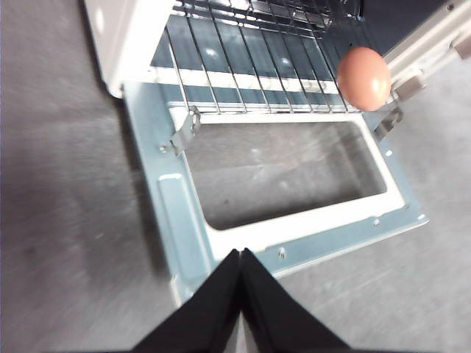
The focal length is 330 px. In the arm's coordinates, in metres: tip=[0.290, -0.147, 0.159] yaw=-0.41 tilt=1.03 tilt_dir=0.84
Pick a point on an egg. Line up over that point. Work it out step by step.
Egg: pixel (363, 76)
Where the gripper would land: (147, 324)
Offset right in the picture ≈ 0.151 m
Offset up in the picture ≈ 0.220 m
Picture right, in the arm's axes = (cos(yaw), sin(yaw)) = (cos(-0.41), sin(-0.41)) = (0.917, -0.399)
Picture up, in the arm's axes = (-sin(yaw), cos(yaw)) = (0.399, 0.917)
Move = offset right * picture right + offset up * picture up = 0.151 * (0.917, -0.399) + 0.220 * (0.399, 0.917) = (0.226, 0.141) m
Target = tip + move = (0.290, -0.147) + (0.226, 0.141) = (0.516, -0.006) m
Distance to move = sqrt(0.226^2 + 0.141^2) = 0.266 m
Lined up to begin with (within 0.02 m)? 0.266 >= 0.02, so no
